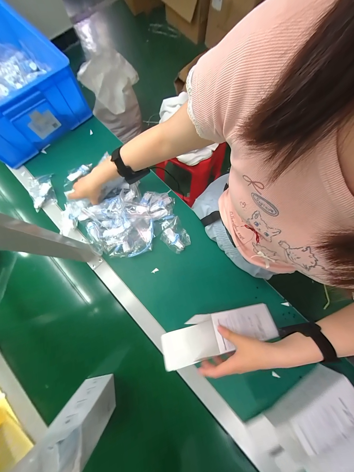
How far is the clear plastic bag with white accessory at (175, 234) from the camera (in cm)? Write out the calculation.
Edges: (164, 220), (182, 251)
Physical span: about 10.6 cm
Apparent span = sqrt((182 - 164)^2 + (251 - 220)^2) = 36 px
Focal length: about 170 px
Distance = focal length * physical span / apparent span = 170 * 10.6 / 36 = 50.1 cm
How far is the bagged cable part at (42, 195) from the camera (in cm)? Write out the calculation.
Edges: (32, 177), (39, 211)
Physical span: about 10.8 cm
Apparent span = sqrt((39 - 32)^2 + (211 - 177)^2) = 35 px
Distance = focal length * physical span / apparent span = 170 * 10.8 / 35 = 52.5 cm
